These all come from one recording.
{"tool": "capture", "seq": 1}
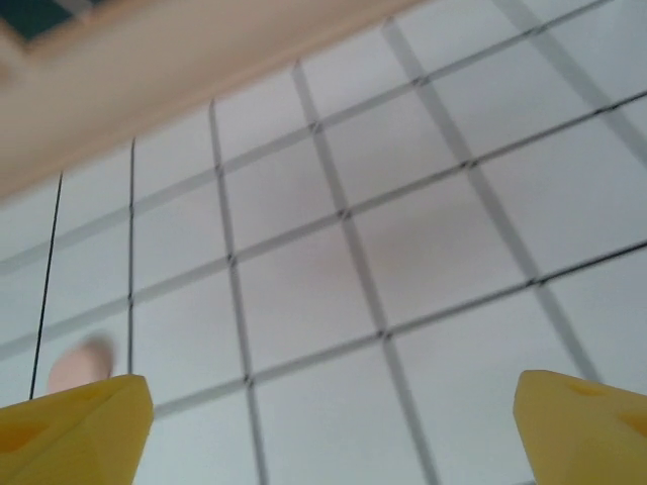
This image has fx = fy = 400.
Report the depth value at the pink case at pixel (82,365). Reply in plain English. In camera coordinates, the pink case at pixel (82,365) has a depth of 307 mm.
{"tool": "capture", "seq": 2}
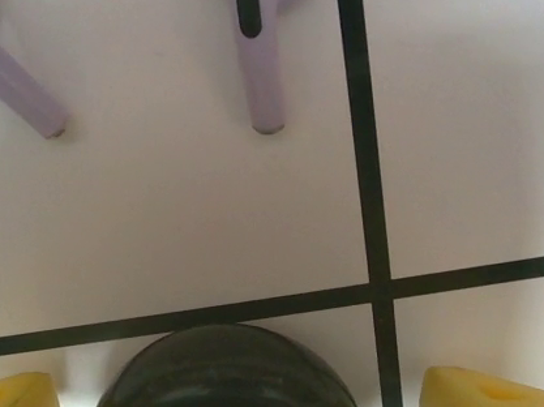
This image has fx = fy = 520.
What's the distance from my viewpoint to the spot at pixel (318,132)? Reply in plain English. Looking through the camera, the spot at pixel (318,132) is about 87 mm away.
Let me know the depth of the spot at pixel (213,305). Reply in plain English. The depth of the spot at pixel (213,305) is 94 mm.
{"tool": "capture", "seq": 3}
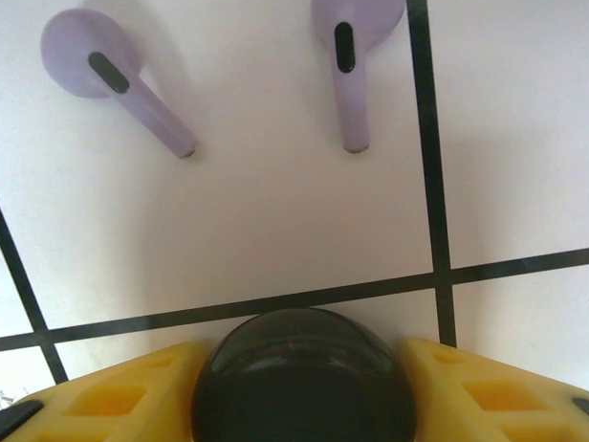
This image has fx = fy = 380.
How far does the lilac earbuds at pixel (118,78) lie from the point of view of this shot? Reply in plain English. The camera is separated from the lilac earbuds at pixel (118,78) by 68 mm.
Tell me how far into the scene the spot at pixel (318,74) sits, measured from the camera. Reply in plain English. The range from the camera to the spot at pixel (318,74) is 75 mm.
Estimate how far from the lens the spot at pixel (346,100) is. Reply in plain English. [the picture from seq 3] Along the camera's viewing axis, the spot at pixel (346,100) is 71 mm out.
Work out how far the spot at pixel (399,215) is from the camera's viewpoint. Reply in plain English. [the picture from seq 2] By my estimate, the spot at pixel (399,215) is 92 mm from the camera.
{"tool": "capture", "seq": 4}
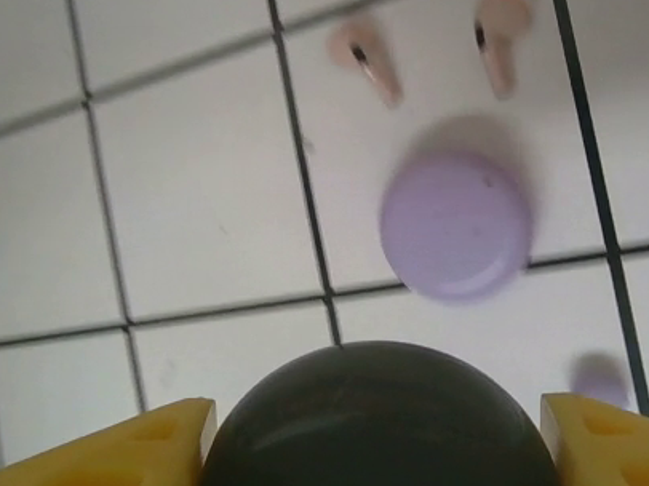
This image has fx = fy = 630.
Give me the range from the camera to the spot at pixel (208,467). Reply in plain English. In this image, the depth of the spot at pixel (208,467) is roughly 84 mm.
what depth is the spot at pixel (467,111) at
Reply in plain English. Looking through the camera, the spot at pixel (467,111) is about 203 mm away.
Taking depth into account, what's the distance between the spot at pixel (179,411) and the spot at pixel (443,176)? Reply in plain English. distance from the spot at pixel (179,411) to the spot at pixel (443,176) is roughly 123 mm
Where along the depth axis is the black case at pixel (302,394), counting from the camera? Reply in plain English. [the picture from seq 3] Looking through the camera, the black case at pixel (302,394) is about 75 mm away.
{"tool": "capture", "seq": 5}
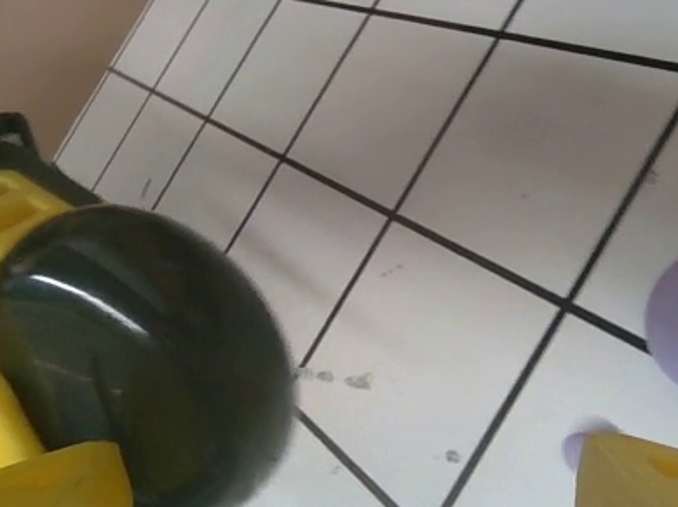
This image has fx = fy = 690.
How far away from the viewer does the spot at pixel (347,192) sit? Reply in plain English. The camera depth at the spot at pixel (347,192) is 351 mm.
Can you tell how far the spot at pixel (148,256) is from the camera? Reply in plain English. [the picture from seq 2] In camera coordinates, the spot at pixel (148,256) has a depth of 91 mm.
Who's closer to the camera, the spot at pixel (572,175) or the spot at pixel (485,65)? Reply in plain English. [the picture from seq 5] Depth-wise, of the spot at pixel (572,175) and the spot at pixel (485,65), the nearer is the spot at pixel (572,175).
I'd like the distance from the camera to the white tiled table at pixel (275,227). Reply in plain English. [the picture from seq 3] The estimated depth of the white tiled table at pixel (275,227) from the camera is 84 mm.
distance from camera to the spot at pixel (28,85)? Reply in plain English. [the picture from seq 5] The distance from the camera to the spot at pixel (28,85) is 641 mm.
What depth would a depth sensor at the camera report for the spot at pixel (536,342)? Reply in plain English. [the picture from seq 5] From where the picture was taken, the spot at pixel (536,342) is about 255 mm away.
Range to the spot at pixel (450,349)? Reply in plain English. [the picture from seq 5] From the lens, the spot at pixel (450,349) is about 278 mm away.
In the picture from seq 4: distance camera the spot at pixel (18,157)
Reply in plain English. Looking through the camera, the spot at pixel (18,157) is about 303 mm away.
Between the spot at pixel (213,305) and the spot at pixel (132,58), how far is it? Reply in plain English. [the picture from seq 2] A string stretched from the spot at pixel (132,58) to the spot at pixel (213,305) would measure 46 mm.
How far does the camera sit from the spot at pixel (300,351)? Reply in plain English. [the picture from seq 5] The camera depth at the spot at pixel (300,351) is 332 mm.
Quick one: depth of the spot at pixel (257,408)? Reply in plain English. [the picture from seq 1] Looking through the camera, the spot at pixel (257,408) is about 266 mm away.
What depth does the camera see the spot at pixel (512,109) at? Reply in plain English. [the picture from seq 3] The spot at pixel (512,109) appears at a camera distance of 76 mm.
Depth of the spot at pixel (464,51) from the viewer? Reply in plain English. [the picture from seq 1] Relative to the camera, the spot at pixel (464,51) sits at a depth of 344 mm.
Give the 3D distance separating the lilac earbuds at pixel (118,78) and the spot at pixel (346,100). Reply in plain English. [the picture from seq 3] The straight-line distance between the lilac earbuds at pixel (118,78) and the spot at pixel (346,100) is 42 mm.
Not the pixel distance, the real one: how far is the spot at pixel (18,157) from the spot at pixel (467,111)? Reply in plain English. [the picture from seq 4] The distance from the spot at pixel (18,157) to the spot at pixel (467,111) is 215 mm.
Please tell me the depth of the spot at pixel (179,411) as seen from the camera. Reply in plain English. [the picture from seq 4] The spot at pixel (179,411) lies at roughly 88 mm from the camera.
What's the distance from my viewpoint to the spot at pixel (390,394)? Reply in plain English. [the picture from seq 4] The photo places the spot at pixel (390,394) at a depth of 79 mm.
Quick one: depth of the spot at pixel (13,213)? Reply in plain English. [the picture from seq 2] The camera depth at the spot at pixel (13,213) is 87 mm.
